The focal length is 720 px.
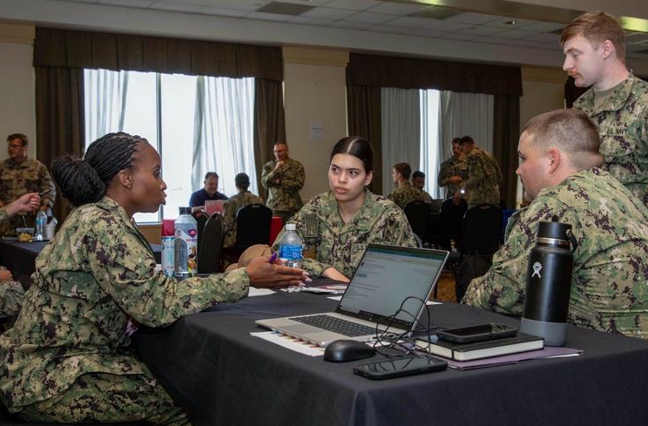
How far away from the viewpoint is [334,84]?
1049cm

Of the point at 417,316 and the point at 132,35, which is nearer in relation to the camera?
the point at 417,316

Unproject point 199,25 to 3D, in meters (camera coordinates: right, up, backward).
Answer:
(-1.59, 2.37, -9.25)

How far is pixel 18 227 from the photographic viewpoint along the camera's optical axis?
6200 millimetres

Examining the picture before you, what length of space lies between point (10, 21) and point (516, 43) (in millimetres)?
7177

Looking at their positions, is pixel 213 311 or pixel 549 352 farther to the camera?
pixel 213 311

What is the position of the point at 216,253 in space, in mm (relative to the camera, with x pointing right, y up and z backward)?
(-523, -195, -3498)

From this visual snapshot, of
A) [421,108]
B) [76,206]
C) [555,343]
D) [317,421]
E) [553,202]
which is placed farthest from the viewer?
[421,108]

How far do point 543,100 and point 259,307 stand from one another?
11.1m

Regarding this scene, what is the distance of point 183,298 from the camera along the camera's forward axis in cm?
187

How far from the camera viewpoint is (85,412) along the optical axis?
1817mm

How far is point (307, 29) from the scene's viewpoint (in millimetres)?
9828

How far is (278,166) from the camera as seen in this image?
9395 mm

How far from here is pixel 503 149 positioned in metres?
11.9

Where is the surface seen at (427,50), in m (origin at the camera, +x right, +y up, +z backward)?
(1.53, 2.41, -10.75)

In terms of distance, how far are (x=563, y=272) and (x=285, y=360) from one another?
580 mm

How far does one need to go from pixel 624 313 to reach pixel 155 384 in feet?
3.99

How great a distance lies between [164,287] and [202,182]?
8.10 meters

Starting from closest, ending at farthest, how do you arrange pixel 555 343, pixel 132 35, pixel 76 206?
pixel 555 343, pixel 76 206, pixel 132 35

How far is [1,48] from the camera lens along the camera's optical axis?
8474 millimetres

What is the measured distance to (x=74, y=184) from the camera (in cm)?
196

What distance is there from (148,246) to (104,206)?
0.56 ft
